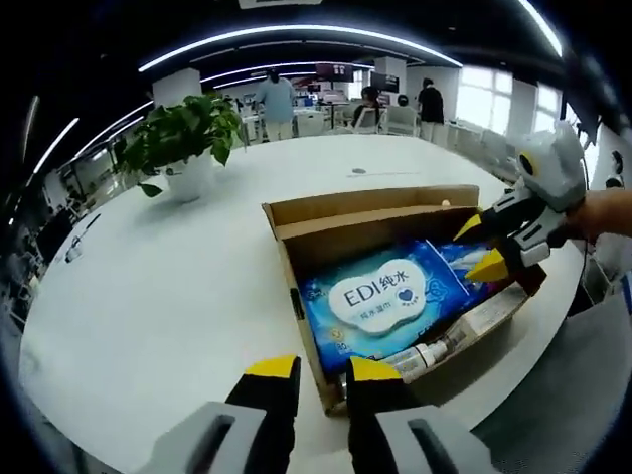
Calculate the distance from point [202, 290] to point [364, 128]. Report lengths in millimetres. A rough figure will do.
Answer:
approximately 2553mm
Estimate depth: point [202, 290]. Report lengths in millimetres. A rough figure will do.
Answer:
approximately 268mm
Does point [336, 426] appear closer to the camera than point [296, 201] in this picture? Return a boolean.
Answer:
true
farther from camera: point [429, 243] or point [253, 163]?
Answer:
point [253, 163]
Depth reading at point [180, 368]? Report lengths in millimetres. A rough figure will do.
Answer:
approximately 173mm
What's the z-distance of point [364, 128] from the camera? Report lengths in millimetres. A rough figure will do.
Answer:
approximately 2276mm
